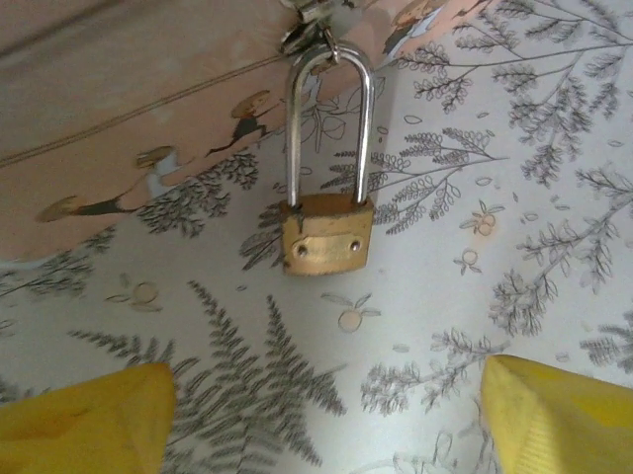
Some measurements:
Operator: Tell me the distance from the viewpoint to the padlock located at (326, 235).
Robot: 12 centimeters
Operator: Relative to the camera, is the pink box located at (119, 118) farther off than the point at (606, 151)? Reply YES or NO.
Robot: NO
Operator: is the bench located at (534, 178) behind the point at (289, 195) depth-wise
Reply YES or NO.
Robot: YES
Operator: Report the depth value at the point at (510, 367).
Robot: 8 centimeters
